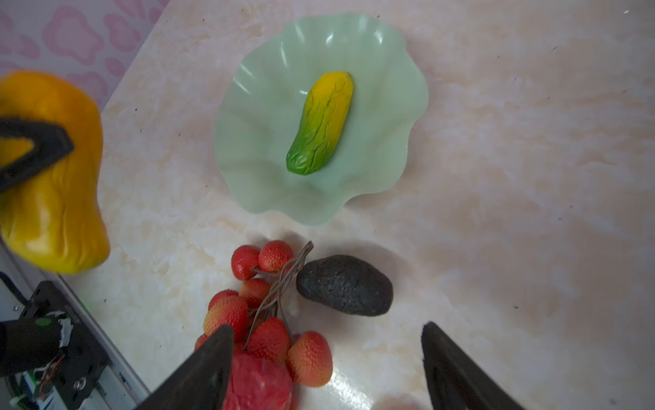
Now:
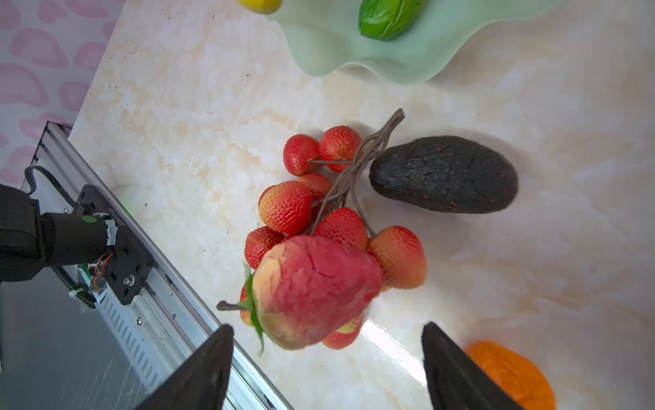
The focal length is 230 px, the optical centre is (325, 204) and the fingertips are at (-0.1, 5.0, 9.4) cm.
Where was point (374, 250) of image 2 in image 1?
[289, 359]
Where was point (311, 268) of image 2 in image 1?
[230, 390]
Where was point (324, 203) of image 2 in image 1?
[257, 313]
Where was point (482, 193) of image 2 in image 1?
[365, 306]
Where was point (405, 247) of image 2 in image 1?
[311, 355]
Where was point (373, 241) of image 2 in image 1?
[290, 348]
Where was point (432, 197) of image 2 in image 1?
[336, 307]
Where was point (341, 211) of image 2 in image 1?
[268, 324]
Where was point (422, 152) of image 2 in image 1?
[326, 273]
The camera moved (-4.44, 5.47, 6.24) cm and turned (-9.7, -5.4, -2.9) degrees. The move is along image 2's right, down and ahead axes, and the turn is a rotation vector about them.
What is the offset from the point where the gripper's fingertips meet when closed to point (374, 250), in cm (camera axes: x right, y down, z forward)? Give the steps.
Same point in image 1: (289, 359)
Lens distortion: small
With the camera's turn undone = (289, 359) rotated by (9.7, 5.4, 2.9) degrees = (307, 305)
Parallax in x = 307 − 374 = -67 px
Pixels from centre = 307 − 325 = -18 px
Depth = (focal length × move right − pixels from centre × move ahead) / parallax = (230 × (-4.44) − (-18) × 6.24) / (-67) = (-1021.2 − (-112.32)) / (-67) = -908.88 / (-67) = 13.6 cm
Right of the camera = (x − centre x) × depth / focal length = (374 − 325) × 13.6 / 230 = 2.9 cm
Down from the camera = (y − centre y) × depth / focal length = (250 − 204) × 13.6 / 230 = 2.7 cm
From the fingertips = (right, down, depth) − fingertips = (2.9, 2.7, 13.6) − (-0.1, 5.0, 9.4) = (3.0, -2.3, 4.2) cm
If I closed now, would that point be between the fingertips? no
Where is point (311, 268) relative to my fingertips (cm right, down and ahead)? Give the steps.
Same point in image 1: (230, 390)
Lens distortion: small, but non-square pixels can throw off triangulation
Depth by eye ≈ 10.6 cm
Right of the camera ≈ -0.7 cm
Down from the camera ≈ 2.8 cm
From the fingertips = (right, down, depth) − fingertips = (-0.7, 2.8, 10.6) − (-0.1, 5.0, 9.4) = (-0.6, -2.2, 1.2) cm
If I closed now, would that point be between the fingertips? no
